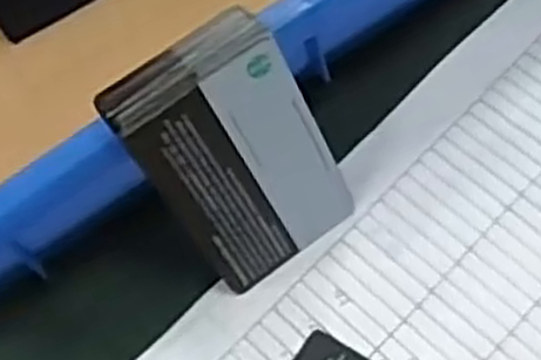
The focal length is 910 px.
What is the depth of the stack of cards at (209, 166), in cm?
30.2
